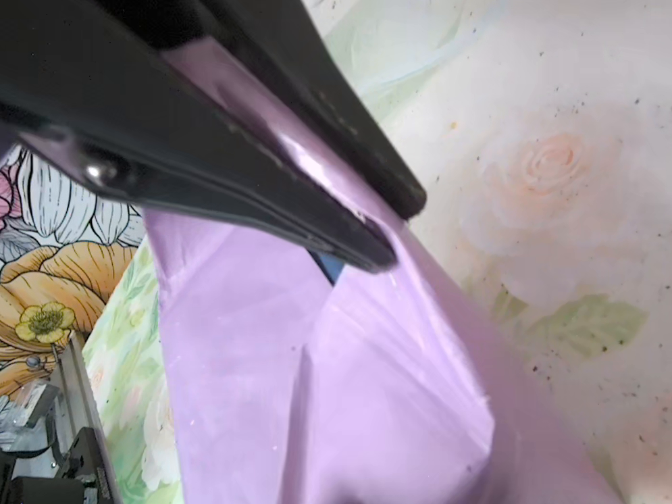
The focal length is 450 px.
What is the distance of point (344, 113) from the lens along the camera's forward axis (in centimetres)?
9.4

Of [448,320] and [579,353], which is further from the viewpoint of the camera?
[579,353]

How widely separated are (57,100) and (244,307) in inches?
3.00

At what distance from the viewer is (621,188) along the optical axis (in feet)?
0.67

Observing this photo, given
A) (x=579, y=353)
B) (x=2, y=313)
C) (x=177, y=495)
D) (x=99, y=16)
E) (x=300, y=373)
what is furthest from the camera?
(x=2, y=313)

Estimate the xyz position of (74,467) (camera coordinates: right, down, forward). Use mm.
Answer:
(-262, 209, 514)

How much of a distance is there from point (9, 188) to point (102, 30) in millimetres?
675

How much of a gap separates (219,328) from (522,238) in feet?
0.55

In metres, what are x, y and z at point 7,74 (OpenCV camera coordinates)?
(-0.045, -0.023, 0.076)

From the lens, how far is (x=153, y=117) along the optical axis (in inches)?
3.26

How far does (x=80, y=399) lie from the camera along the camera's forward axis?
0.61 meters

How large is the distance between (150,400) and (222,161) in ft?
1.48

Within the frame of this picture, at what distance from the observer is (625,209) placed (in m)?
0.20

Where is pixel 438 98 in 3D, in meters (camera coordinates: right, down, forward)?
(0.079, -0.106, 0.336)

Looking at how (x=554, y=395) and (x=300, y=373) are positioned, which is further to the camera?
(x=554, y=395)

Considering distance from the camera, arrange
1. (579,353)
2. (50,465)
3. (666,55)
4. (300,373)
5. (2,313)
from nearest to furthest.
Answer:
(300,373) → (579,353) → (666,55) → (50,465) → (2,313)

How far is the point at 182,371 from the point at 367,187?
0.09 meters

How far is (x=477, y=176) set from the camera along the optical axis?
278 mm

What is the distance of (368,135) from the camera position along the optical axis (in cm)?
9.6

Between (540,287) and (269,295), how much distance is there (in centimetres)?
14.7

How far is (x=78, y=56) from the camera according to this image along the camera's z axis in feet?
0.26

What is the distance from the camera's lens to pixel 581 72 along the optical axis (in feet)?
0.82

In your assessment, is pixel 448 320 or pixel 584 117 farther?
pixel 584 117
